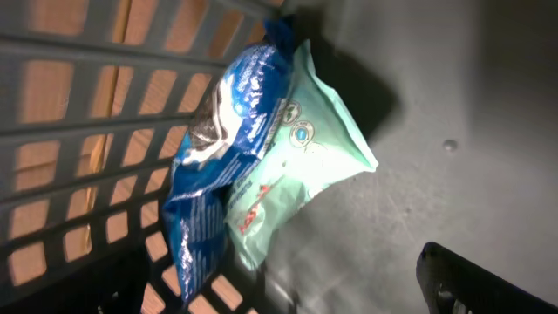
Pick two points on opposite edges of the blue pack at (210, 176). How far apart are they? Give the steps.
Real span ≈ 15.1 cm
Edges: (174, 262), (277, 21)
Span in the image = √((277 - 174)² + (262 - 21)²) = 262 px
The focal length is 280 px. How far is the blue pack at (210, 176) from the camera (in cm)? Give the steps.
Distance from the camera = focal length × real span / span in the image = 280 × 15.1 / 262 = 16.1 cm
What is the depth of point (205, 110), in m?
0.152
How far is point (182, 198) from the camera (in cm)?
16.2
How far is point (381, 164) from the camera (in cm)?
16.3
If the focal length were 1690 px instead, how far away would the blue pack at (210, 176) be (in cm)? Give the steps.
Distance from the camera = focal length × real span / span in the image = 1690 × 15.1 / 262 = 97.4 cm
